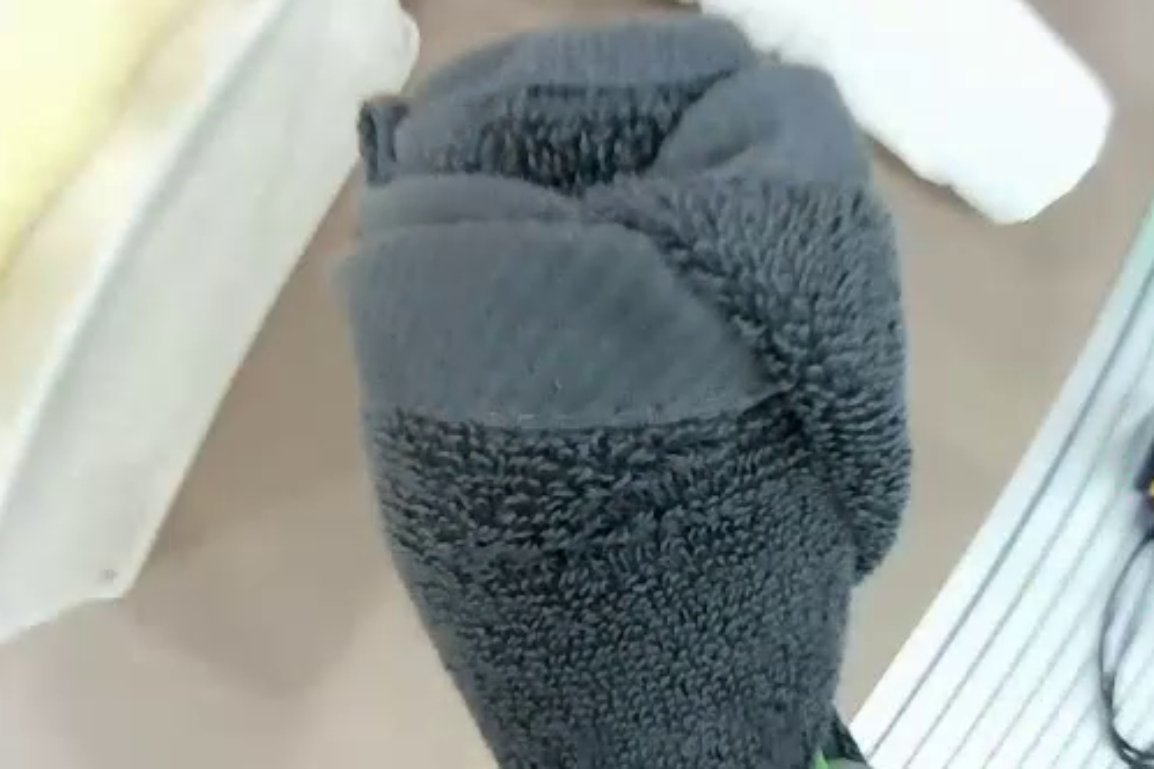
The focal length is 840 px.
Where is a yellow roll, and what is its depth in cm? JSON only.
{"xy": [26, 130], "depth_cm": 23.5}
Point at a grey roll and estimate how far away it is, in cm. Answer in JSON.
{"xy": [629, 547], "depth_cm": 8.7}
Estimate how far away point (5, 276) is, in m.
0.282
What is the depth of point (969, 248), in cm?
35.6
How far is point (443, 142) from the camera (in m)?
0.082
